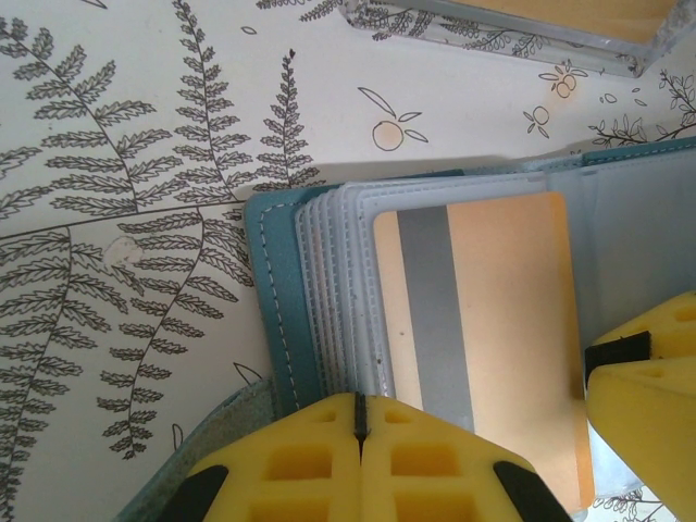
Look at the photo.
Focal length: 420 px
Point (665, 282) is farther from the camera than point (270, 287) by 34 millimetres.
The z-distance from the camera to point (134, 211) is 88 millimetres.
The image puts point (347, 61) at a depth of 105 millimetres.
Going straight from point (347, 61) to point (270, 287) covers 59 millimetres.
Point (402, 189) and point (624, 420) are 71 millimetres apart.
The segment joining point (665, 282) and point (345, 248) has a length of 103 millimetres.
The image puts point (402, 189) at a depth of 95 millimetres.
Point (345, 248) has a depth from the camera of 91 millimetres.
